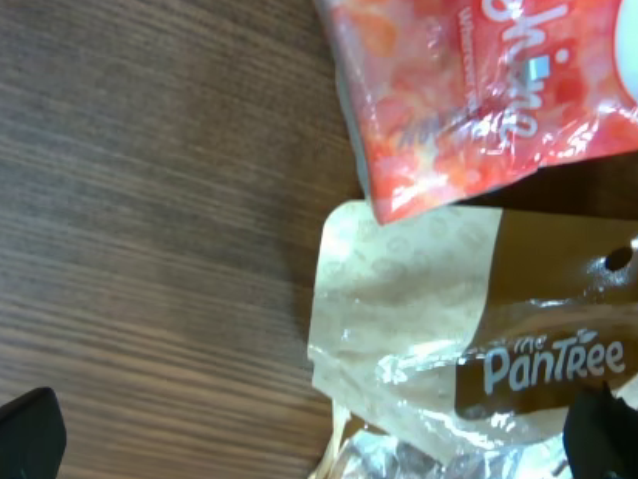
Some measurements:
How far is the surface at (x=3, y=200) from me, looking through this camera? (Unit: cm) Maybe 12.8 cm.
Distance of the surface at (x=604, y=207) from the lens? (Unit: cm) I'd estimate 15.2 cm.
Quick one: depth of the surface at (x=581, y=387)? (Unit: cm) Maybe 15.1 cm.
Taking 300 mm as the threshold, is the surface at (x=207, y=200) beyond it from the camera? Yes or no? no
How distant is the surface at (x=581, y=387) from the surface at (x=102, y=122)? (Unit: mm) Around 153 mm.
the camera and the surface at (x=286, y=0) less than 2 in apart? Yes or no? no
